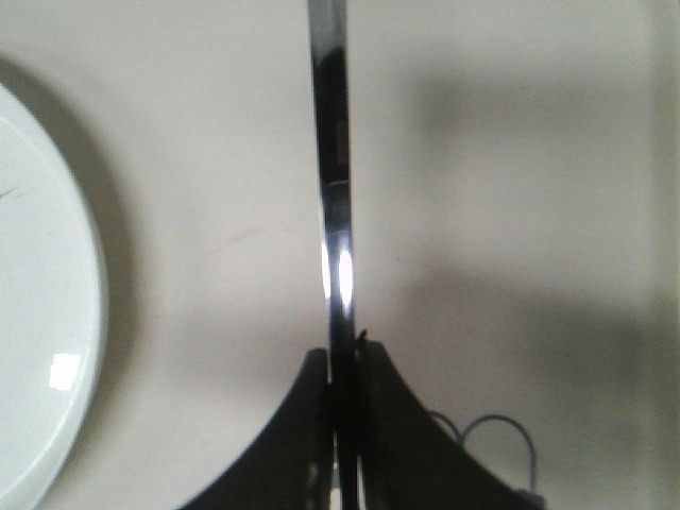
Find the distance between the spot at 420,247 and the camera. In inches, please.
6.9 inches
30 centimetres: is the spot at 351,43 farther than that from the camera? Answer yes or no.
No
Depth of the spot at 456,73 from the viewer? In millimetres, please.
177 millimetres
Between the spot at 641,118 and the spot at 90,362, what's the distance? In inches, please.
7.7 inches
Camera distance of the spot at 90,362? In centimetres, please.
17.4 centimetres
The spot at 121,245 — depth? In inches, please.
7.1 inches
